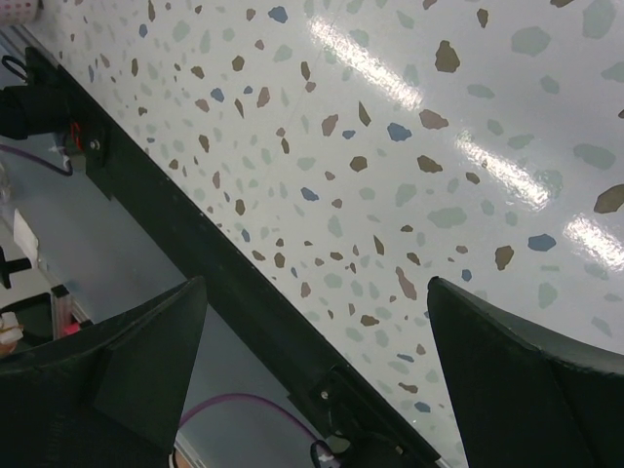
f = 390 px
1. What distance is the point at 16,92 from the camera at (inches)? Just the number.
18.8
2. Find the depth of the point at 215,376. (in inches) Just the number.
22.2
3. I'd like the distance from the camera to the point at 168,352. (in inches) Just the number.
4.4
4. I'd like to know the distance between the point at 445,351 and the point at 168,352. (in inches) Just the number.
3.6
